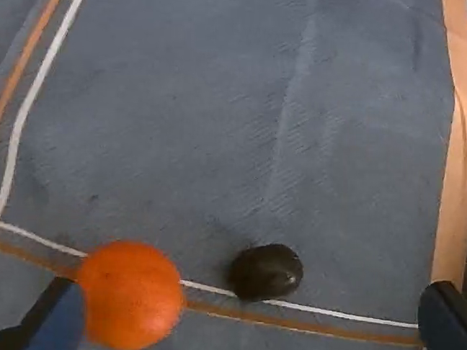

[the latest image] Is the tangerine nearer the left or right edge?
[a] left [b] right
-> a
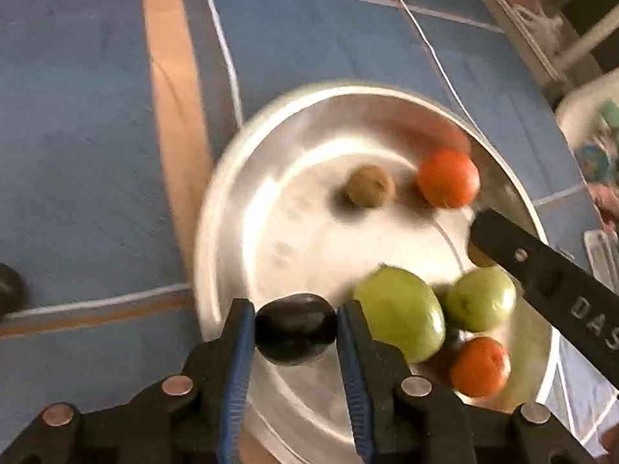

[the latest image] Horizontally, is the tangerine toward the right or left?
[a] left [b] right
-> b
